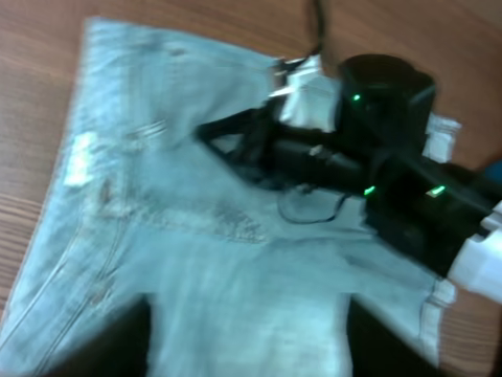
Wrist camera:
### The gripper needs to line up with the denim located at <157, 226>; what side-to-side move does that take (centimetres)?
10.0 centimetres left, roughly.

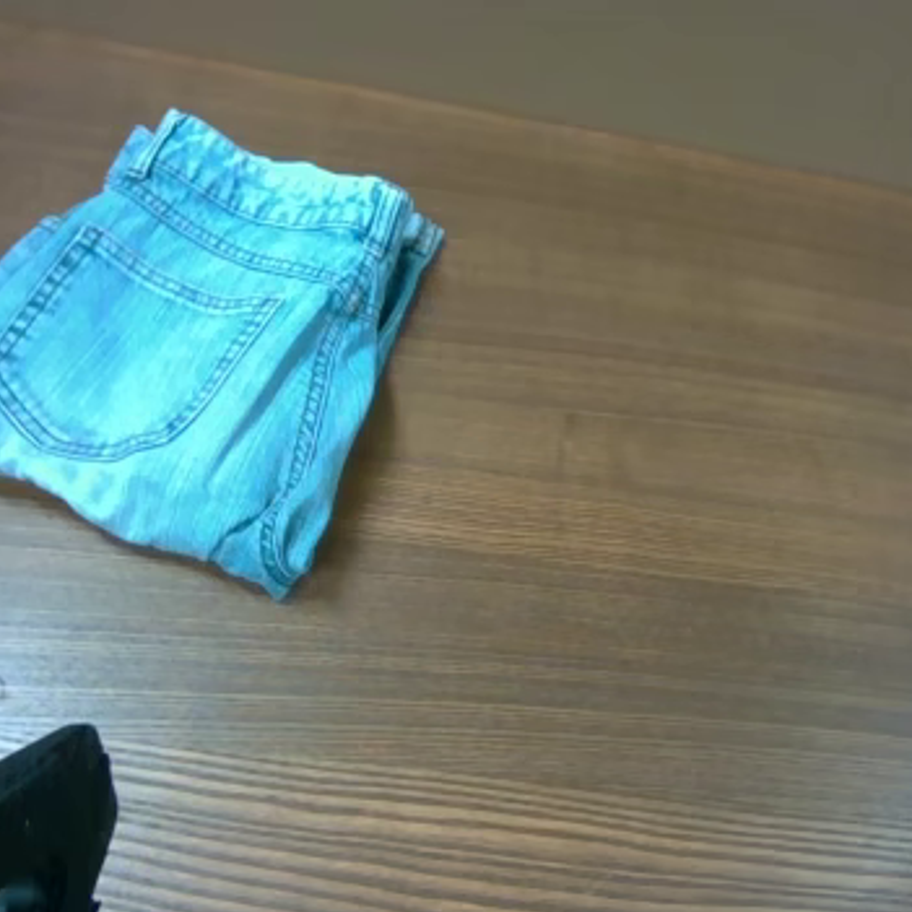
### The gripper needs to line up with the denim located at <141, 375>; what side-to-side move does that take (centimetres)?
20.4 centimetres left, roughly.

